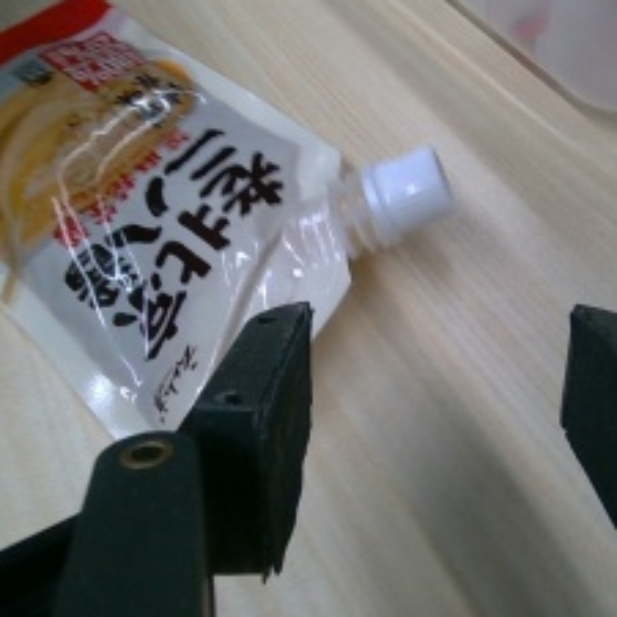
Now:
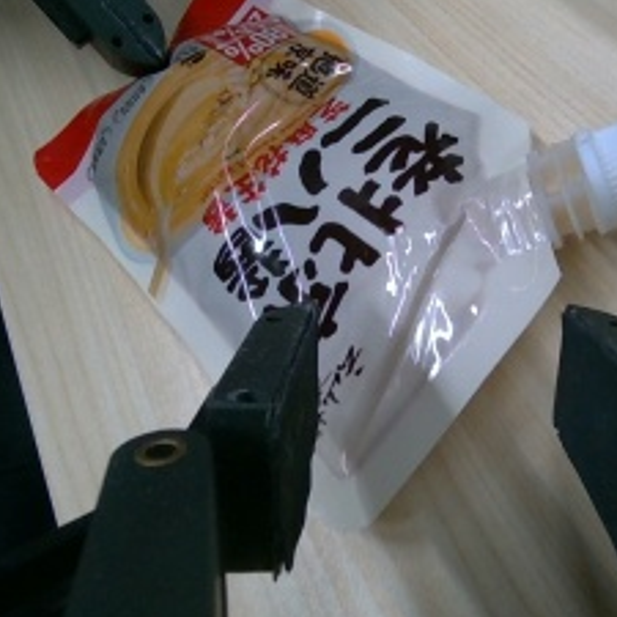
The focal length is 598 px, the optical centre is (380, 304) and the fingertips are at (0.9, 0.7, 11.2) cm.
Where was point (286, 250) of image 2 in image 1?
[134, 265]
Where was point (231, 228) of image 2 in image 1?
[84, 245]
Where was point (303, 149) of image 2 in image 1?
[148, 176]
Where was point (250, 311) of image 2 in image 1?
[100, 318]
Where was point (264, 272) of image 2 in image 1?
[115, 284]
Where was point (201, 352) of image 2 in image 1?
[52, 351]
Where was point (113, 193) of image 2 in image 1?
out of view
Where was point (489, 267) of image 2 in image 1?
[299, 277]
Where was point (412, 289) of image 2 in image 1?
[237, 296]
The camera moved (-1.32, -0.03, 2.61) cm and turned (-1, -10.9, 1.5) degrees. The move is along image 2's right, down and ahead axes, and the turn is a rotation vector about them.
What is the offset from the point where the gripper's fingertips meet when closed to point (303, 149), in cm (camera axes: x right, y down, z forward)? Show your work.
In image 1: (148, 176)
Lens distortion: small
Corrected for the turn = (148, 176) rotated by (1, 10.9, -1.5) degrees = (268, 176)
Parallax in x = 268 - 303 = -35 px
Pixels from centre = 268 - 380 = -112 px
Depth = (focal length * move right - pixels from centre * move ahead) / parallax = (598 * (-1.32) - (-112) * 2.61) / (-35) = (-789.36 - (-292.32)) / (-35) = -497.04 / (-35) = 14.2 cm
Right of the camera = (x - centre x) * depth / focal length = (303 - 380) * 14.2 / 598 = -1.8 cm
Down from the camera = (y - centre y) * depth / focal length = (149 - 304) * 14.2 / 598 = -3.7 cm
From the fingertips = (right, down, depth) - fingertips = (-1.8, -3.7, 14.2) - (0.9, 0.7, 11.2) = (-2.7, -4.4, 3.0) cm
Between the fingers? no
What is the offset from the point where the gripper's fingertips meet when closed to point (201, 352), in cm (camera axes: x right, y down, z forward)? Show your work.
In image 1: (52, 351)
Lens distortion: small, but there's too little parallax to triangulate reliably
Depth by eye ≈ 14.6 cm
Right of the camera = (x - centre x) * depth / focal length = (201 - 380) * 14.6 / 598 = -4.4 cm
Down from the camera = (y - centre y) * depth / focal length = (352 - 304) * 14.6 / 598 = 1.2 cm
From the fingertips = (right, down, depth) - fingertips = (-4.4, 1.2, 14.6) - (0.9, 0.7, 11.2) = (-5.3, 0.5, 3.4) cm
Between the fingers? no
